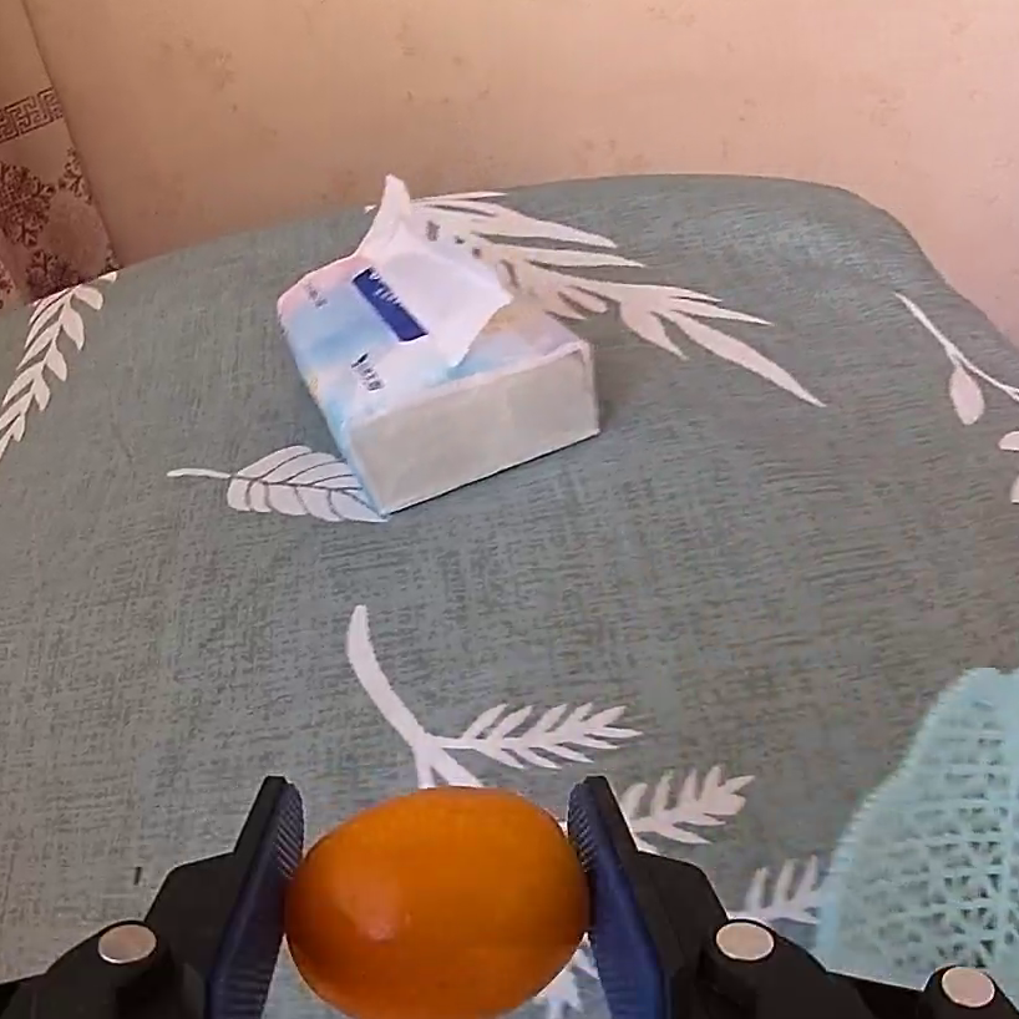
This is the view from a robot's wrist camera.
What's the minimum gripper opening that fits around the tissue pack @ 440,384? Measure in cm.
Approximately 7.7 centimeters.

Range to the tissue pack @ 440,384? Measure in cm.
Approximately 24.4 centimeters.

